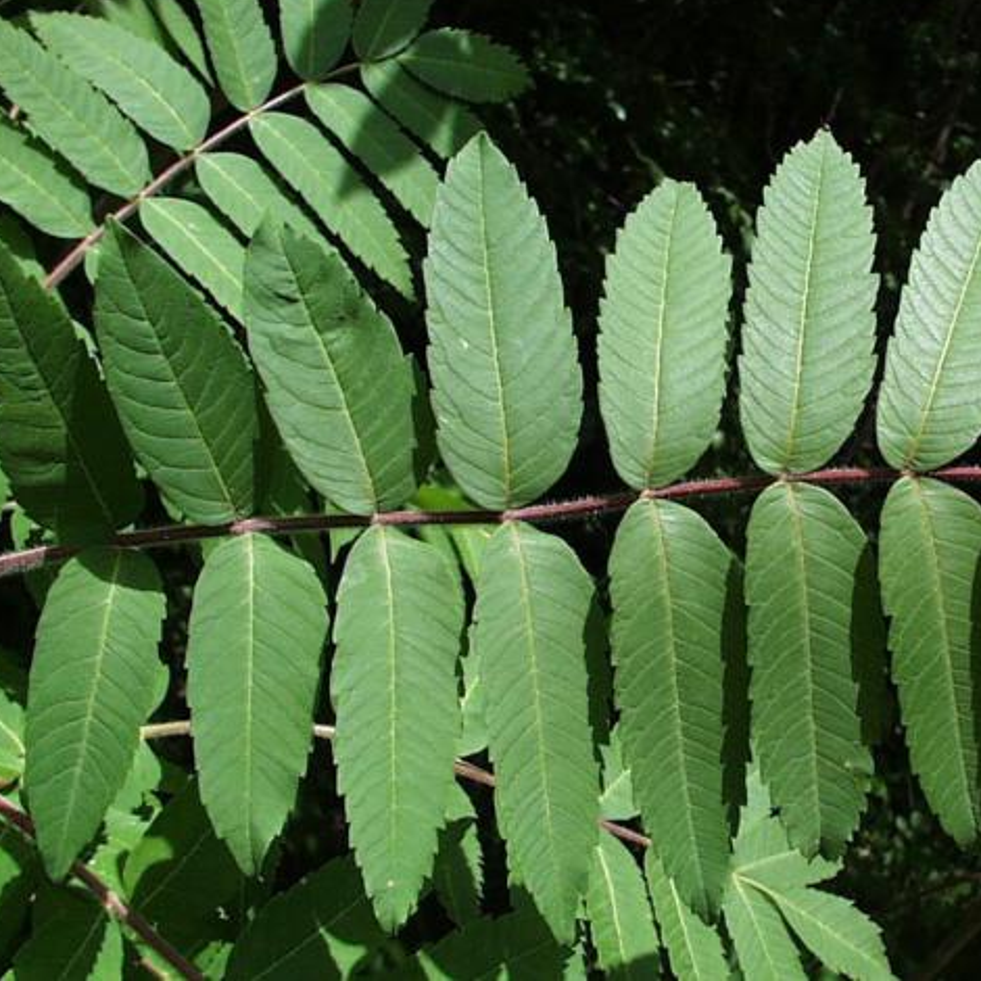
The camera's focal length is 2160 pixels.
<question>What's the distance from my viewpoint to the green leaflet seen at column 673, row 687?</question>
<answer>Roughly 53.9 centimeters.</answer>
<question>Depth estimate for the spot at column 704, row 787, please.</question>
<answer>Around 54.0 centimeters.</answer>
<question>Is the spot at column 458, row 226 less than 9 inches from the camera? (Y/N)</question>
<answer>N</answer>
